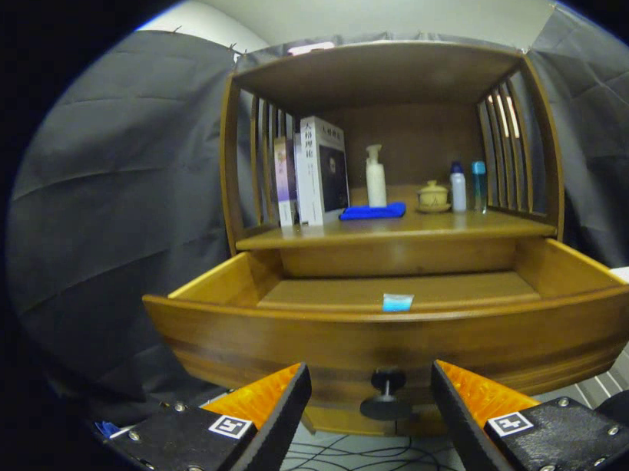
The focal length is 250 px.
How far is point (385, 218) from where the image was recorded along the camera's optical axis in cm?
51.1

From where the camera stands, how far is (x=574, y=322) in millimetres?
97

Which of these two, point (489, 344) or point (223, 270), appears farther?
point (223, 270)

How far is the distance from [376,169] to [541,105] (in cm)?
39.7

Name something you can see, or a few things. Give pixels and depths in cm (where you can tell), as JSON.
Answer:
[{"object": "drawer", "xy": [400, 342], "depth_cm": 14.5}, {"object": "pump bottle", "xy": [375, 176], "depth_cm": 55.6}, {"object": "blue cloth", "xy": [373, 211], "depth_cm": 53.3}, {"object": "small lidded jar", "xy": [432, 196], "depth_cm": 50.2}, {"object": "worktop", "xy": [400, 225]}, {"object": "small pale blue packet", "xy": [398, 302], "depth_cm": 34.0}]

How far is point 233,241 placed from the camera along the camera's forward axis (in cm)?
41.7

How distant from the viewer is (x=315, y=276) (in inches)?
19.77

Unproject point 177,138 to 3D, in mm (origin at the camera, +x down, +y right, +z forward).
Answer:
(-476, -604, 870)

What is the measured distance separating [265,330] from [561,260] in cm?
36.0

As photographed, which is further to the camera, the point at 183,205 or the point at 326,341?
the point at 183,205

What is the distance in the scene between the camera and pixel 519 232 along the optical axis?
270mm

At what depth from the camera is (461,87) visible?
419 millimetres

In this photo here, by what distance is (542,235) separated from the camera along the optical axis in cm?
26.3

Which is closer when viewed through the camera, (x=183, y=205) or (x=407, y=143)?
(x=407, y=143)

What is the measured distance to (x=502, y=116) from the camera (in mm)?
377

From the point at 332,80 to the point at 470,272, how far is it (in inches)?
21.39

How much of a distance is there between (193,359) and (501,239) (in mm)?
529

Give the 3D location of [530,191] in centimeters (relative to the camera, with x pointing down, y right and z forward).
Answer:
(-10.9, 38.0, 32.7)
